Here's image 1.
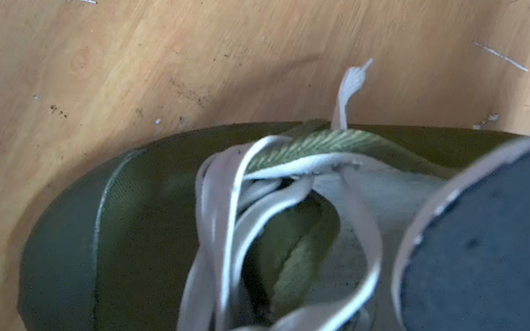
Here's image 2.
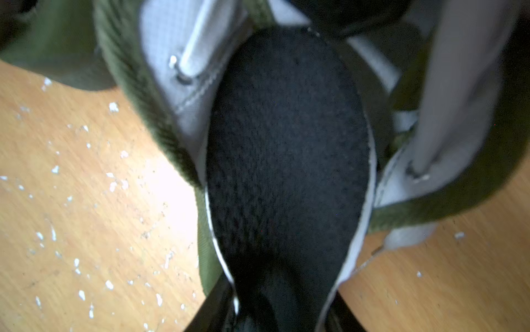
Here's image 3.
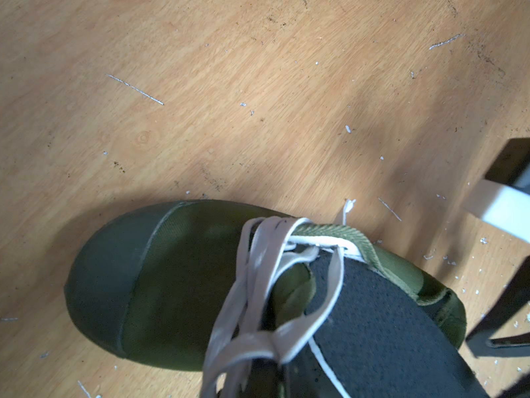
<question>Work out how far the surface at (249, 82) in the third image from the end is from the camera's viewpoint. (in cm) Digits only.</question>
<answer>18.7</answer>
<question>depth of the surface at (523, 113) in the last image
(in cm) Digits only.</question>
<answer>27.3</answer>
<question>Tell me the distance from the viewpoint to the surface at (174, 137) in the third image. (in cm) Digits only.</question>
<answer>19.4</answer>
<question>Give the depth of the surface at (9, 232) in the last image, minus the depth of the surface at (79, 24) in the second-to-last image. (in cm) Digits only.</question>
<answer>4.4</answer>
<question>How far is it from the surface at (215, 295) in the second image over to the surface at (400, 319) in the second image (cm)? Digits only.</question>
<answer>17.5</answer>
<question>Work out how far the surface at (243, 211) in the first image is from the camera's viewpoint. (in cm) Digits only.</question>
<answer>10.4</answer>
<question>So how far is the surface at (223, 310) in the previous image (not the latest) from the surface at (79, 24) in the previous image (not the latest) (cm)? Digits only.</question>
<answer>18.0</answer>
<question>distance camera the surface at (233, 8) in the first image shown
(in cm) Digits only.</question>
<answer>18.9</answer>
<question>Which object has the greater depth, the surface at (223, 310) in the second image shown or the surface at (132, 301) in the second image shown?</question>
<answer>surface at (132, 301) in the second image shown</answer>
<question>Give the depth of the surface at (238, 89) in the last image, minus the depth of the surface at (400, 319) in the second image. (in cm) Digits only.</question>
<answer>5.4</answer>
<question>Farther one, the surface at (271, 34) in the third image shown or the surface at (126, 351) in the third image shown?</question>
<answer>surface at (271, 34) in the third image shown</answer>
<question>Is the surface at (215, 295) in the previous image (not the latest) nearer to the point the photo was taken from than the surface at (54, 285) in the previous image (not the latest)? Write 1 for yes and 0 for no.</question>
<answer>1</answer>
